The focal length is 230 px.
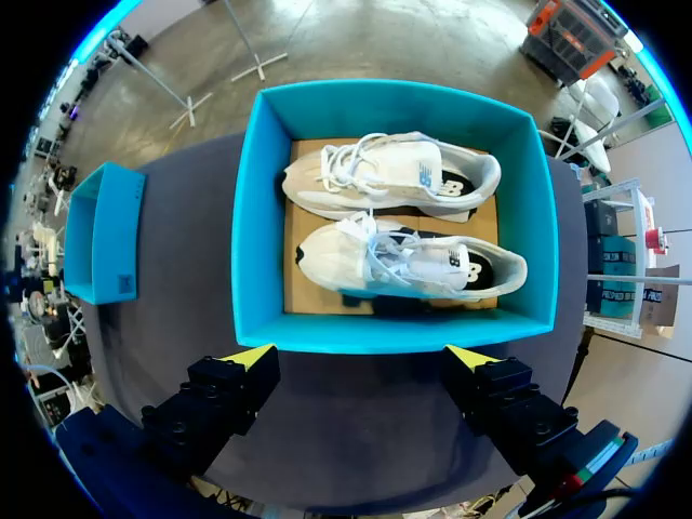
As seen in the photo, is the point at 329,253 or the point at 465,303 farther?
the point at 465,303

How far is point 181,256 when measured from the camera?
340mm

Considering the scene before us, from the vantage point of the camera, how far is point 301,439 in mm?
343

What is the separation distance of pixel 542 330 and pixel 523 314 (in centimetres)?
6.3

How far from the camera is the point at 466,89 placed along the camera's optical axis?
112.5 centimetres

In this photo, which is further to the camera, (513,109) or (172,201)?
(172,201)

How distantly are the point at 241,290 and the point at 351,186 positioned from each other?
0.164 metres

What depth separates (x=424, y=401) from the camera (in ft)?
1.129

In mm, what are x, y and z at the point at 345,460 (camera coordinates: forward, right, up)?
(345, -32, -404)

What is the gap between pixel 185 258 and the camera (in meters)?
0.340

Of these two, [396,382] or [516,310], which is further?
[396,382]

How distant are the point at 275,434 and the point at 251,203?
0.427 m

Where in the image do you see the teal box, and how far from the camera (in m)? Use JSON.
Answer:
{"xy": [251, 215], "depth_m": 0.224}

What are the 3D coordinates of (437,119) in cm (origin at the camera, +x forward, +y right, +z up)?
(26.5, 11.0, 21.0)

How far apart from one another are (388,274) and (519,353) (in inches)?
13.56

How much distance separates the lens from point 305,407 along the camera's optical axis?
0.343m

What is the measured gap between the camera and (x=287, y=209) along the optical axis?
33.5 cm

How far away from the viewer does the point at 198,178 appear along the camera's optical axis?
0.340m
